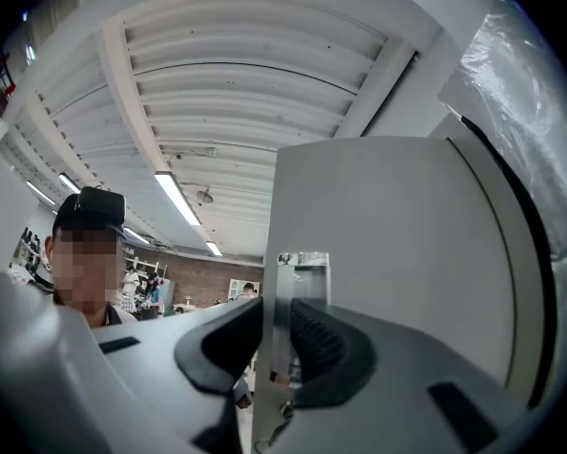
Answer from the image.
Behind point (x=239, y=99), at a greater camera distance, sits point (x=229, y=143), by 375 mm.
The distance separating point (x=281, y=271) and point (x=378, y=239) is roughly 89 mm.
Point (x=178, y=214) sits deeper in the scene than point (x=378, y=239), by 2259 mm.
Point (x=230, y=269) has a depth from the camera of 4434 mm.
